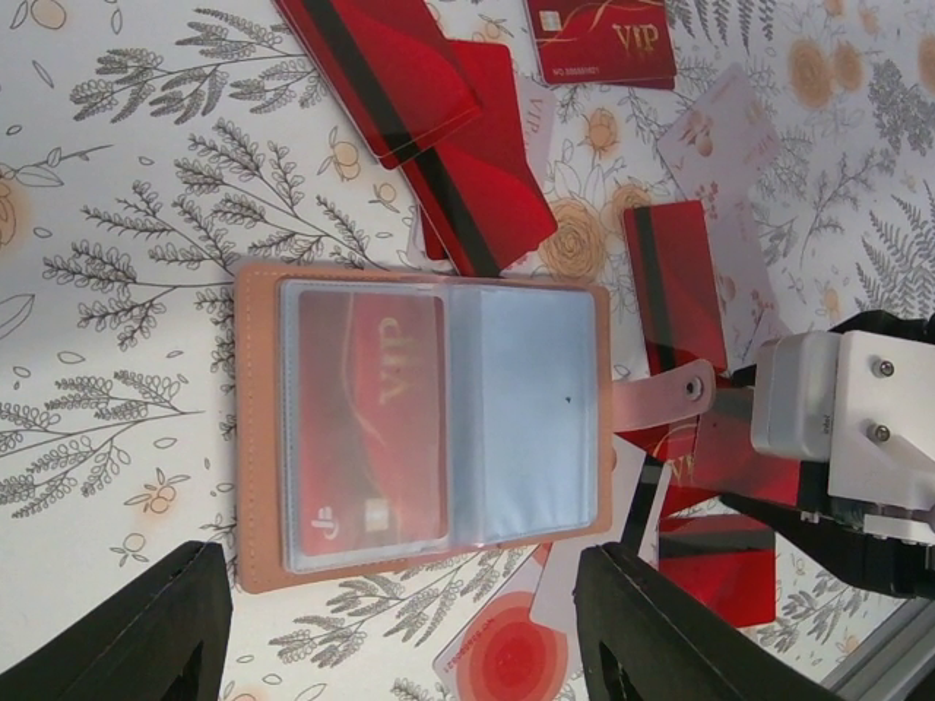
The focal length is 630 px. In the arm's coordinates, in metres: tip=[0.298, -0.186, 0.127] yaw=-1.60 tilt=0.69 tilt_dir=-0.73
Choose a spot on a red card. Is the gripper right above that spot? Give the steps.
Red card: pixel (599, 40)
Spot straight below the gripper: (234, 486)
Gap right in the image ≈ 0.162 m
Gap up in the image ≈ 0.187 m
Image right, in the arm's axes = (cos(yaw), sin(yaw)) = (cos(-1.60), sin(-1.60)) = (-0.029, -1.000)
Image up, in the arm's axes = (-sin(yaw), cos(yaw)) = (1.000, -0.029)
Move = gap right × image right + gap up × image up = 0.162 × (-0.029, -1.000) + 0.187 × (1.000, -0.029) = (0.182, -0.167) m
Goal = tip + move = (0.298, -0.186) + (0.182, -0.167) = (0.480, -0.353) m
Distance to move = √(0.182² + (-0.167)²) = 0.247 m
Lined up (within 0.02 m)? 0.247 ≥ 0.02, so no
